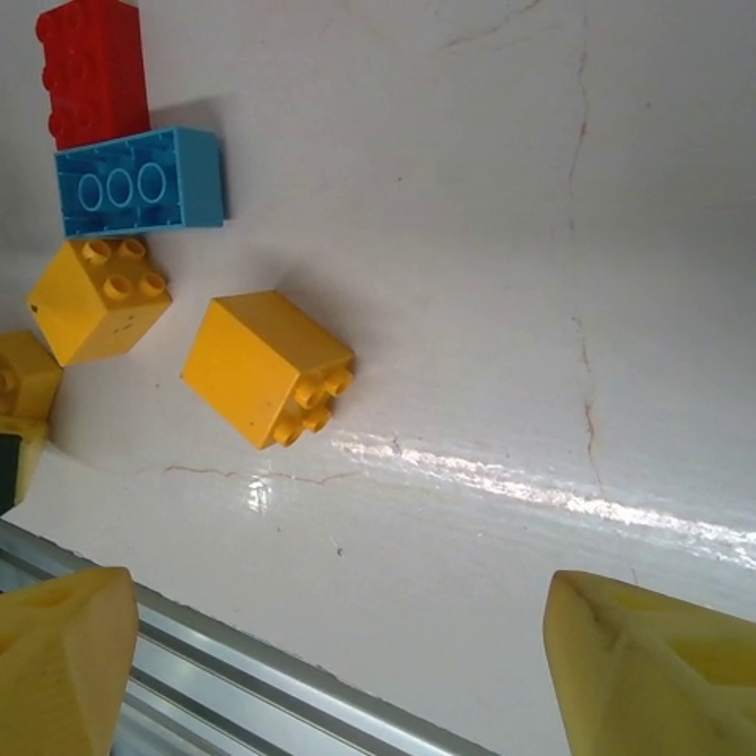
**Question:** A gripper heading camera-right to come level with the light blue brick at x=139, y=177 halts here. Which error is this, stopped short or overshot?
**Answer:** overshot

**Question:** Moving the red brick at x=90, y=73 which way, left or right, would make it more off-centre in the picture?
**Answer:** left

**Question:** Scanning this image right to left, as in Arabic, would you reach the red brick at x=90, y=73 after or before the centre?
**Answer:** after

